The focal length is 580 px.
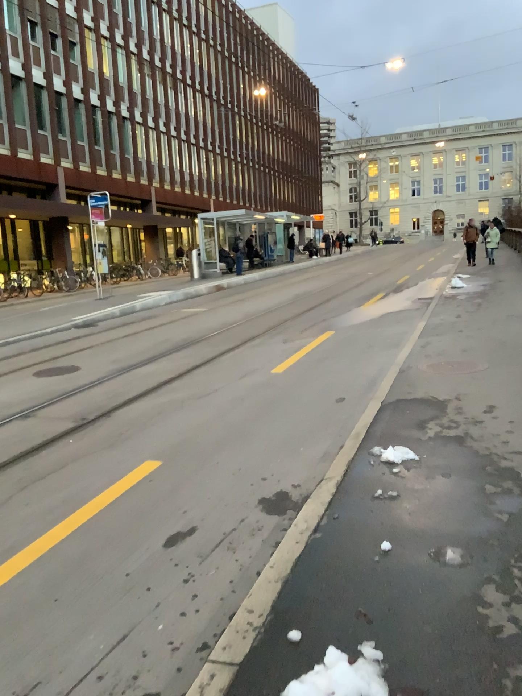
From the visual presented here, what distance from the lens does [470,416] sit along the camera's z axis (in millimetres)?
4645

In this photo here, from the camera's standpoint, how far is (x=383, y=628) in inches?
88.3

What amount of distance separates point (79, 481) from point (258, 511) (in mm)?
1464

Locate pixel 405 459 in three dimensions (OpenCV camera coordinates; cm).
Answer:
(97, 79, 386)

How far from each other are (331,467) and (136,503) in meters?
1.32

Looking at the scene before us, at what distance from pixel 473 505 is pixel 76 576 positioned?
83.5 inches

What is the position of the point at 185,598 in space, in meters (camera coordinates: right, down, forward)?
(-0.35, 1.20, 2.71)

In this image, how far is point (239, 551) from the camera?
3068 mm

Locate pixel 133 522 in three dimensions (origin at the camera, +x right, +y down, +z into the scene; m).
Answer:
(-0.77, 1.10, 3.53)

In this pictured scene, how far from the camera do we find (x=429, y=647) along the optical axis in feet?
6.95

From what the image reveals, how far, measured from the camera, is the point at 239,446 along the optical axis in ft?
15.4

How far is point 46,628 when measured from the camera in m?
2.59

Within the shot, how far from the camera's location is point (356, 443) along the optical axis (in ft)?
14.0

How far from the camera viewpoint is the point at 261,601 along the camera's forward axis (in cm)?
252

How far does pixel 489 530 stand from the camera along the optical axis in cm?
285

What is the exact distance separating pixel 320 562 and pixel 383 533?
402 millimetres
